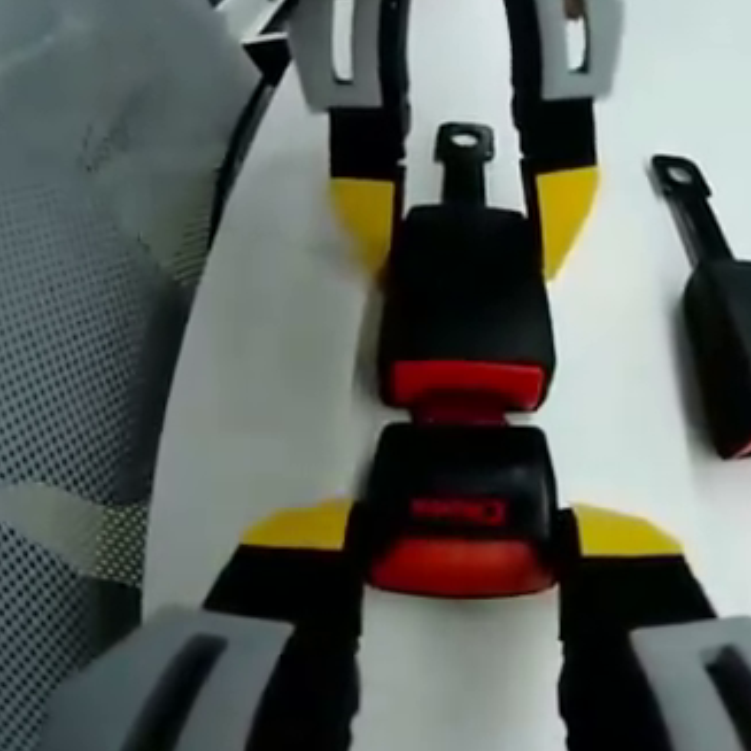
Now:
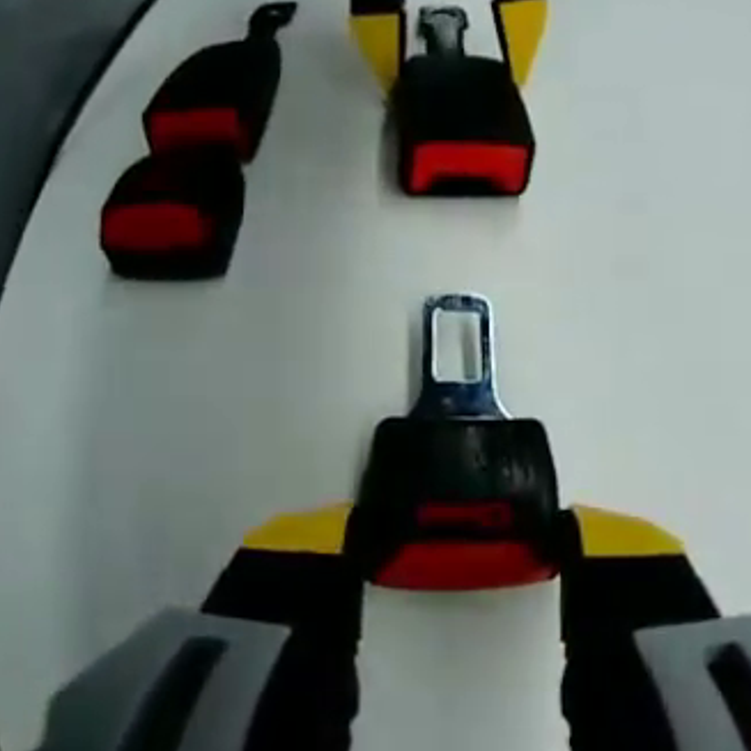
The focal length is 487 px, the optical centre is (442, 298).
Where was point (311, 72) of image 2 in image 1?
hidden
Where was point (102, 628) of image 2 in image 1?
out of view
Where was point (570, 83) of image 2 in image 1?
out of view
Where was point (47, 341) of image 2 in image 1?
hidden
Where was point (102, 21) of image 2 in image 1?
[213, 114]
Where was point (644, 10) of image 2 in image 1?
out of view
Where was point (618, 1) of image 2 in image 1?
out of view
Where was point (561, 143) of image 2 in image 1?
out of view
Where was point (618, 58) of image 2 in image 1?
out of view
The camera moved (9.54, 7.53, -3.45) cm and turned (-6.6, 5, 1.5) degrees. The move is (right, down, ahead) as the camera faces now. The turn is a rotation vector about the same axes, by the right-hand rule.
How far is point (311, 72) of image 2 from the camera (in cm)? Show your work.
Same point in image 1: hidden, so can't triangulate
Estimated depth ≈ 22.6 cm
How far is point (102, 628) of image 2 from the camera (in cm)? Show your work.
Same point in image 1: out of view, so can't triangulate
Estimated depth ≈ 9.9 cm
